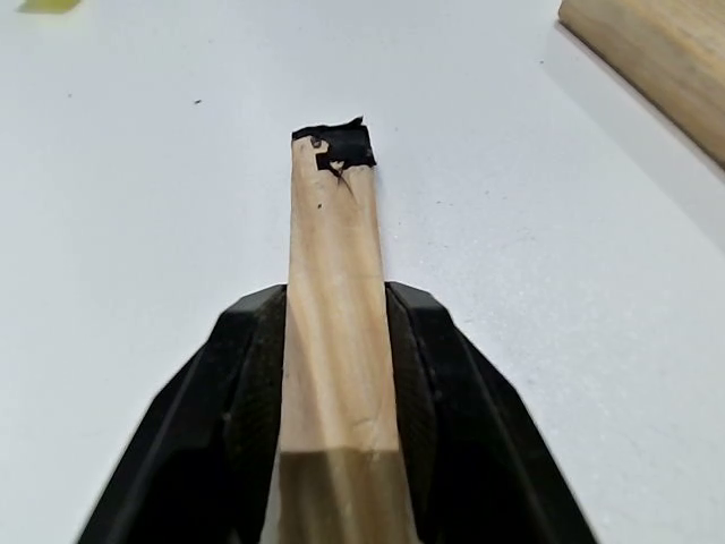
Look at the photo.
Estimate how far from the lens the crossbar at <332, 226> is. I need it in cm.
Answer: around 10.1 cm
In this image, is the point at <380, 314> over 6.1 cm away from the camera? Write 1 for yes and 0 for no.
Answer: 1
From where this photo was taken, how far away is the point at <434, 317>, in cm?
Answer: around 7.9 cm
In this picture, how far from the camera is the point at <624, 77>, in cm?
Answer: around 12.4 cm
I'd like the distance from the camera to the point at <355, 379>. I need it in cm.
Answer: around 8.1 cm
